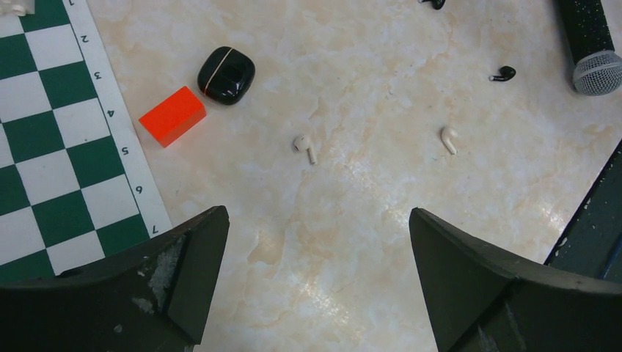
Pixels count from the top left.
Query: what is distance of the orange block at x=177, y=113 to the camera
Tell me briefly.
Result: Looks like 10.8 inches.
Query: What lateral offset do the fingertips have to make up to be aligned with the orange block at x=177, y=113? Tell me briefly.
Result: Just about 4.7 inches left.
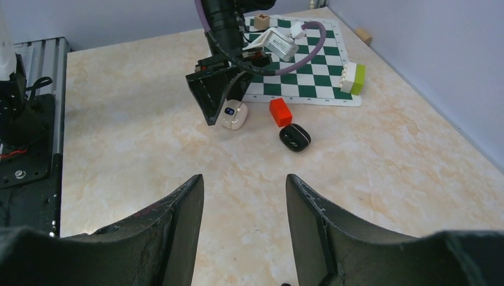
Query: what is distance of the orange-red block at x=279, y=108 to the camera
Tell me briefly.
Result: Looks like 18.9 inches.
Query: What lateral offset do the fingertips have to make up to be aligned with the orange-red block at x=279, y=108? Tell me briefly.
Result: Just about 2.2 inches right.
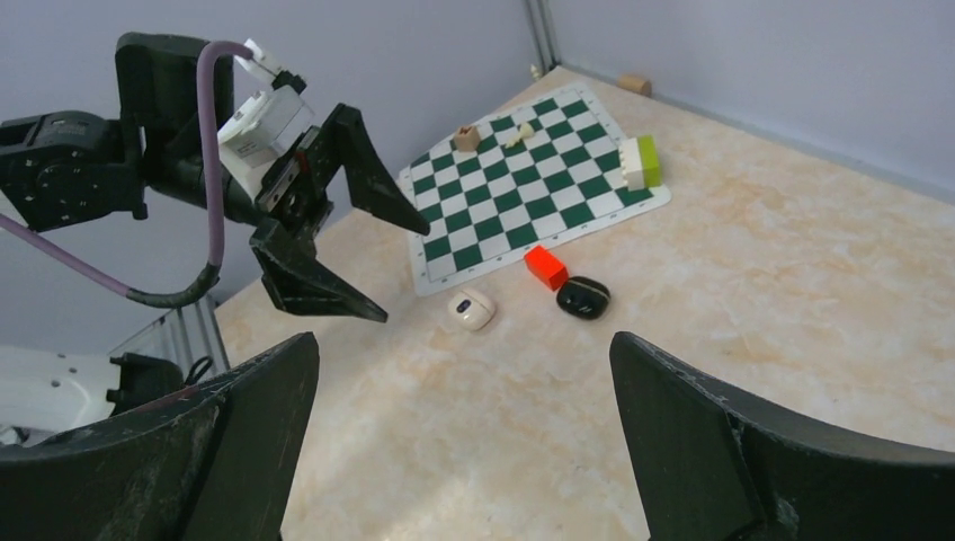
Query: what is distance of the orange-red block at x=545, y=265 to the camera
Tell me briefly.
Result: Looks like 21.6 inches.
Query: What lateral offset do the fingertips have to make up to be aligned with the orange-red block at x=545, y=265? Tell me briefly.
Result: Just about 3.2 inches right.
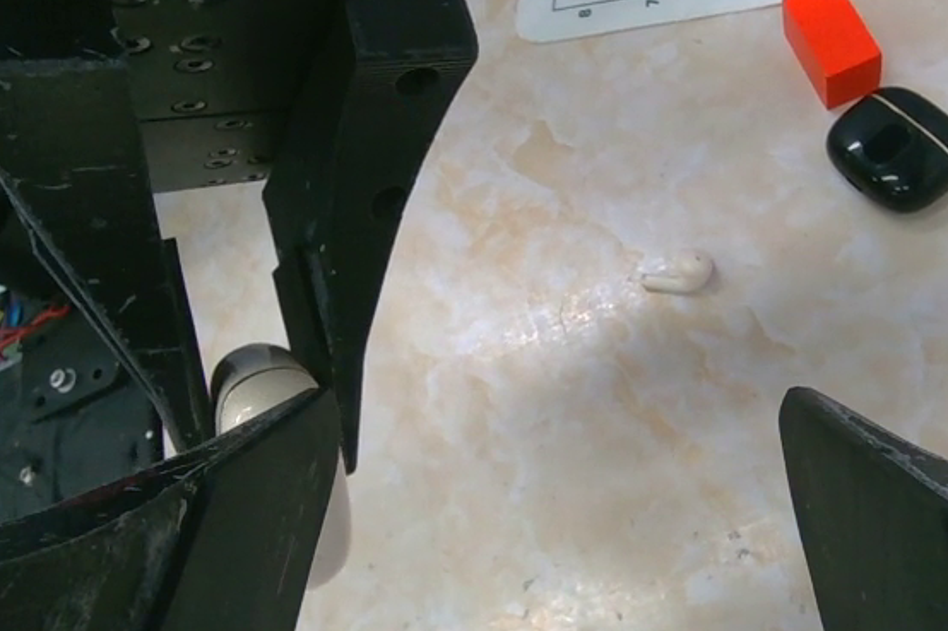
Query: what is distance of the small white earbud at x=687, y=272 to the camera
Tell me briefly.
Result: Looks like 12.6 inches.
Query: What lateral offset do the fingertips have to make up to be aligned with the orange-red block at x=827, y=33? Tell me briefly.
Result: Just about 4.4 inches right.
